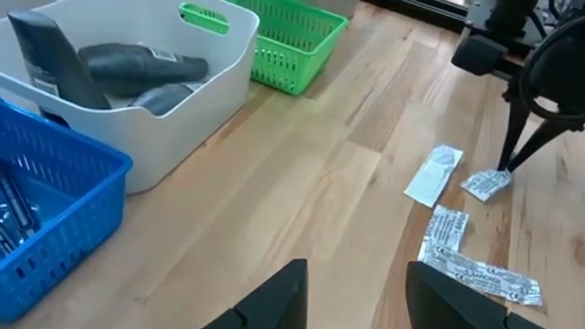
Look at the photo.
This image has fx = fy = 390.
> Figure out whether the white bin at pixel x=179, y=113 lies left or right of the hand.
left
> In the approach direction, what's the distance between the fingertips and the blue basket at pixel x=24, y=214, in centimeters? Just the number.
14.4
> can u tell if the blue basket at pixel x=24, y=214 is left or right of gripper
left
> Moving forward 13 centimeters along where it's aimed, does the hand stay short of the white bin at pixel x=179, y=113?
yes
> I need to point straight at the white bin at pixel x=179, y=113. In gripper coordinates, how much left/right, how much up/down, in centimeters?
11.7 left, 3.1 up
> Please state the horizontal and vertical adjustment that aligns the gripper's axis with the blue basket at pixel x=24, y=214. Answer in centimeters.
21.2 left, 3.0 down
